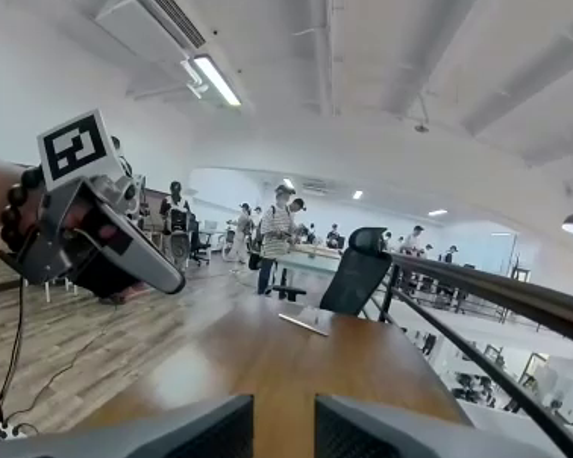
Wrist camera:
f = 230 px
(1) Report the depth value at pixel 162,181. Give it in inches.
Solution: 162.4
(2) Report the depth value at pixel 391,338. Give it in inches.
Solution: 26.4
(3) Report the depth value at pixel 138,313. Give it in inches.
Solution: 79.7
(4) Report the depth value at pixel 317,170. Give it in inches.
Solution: 174.0
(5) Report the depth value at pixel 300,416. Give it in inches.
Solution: 10.9
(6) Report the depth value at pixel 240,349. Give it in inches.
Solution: 18.1
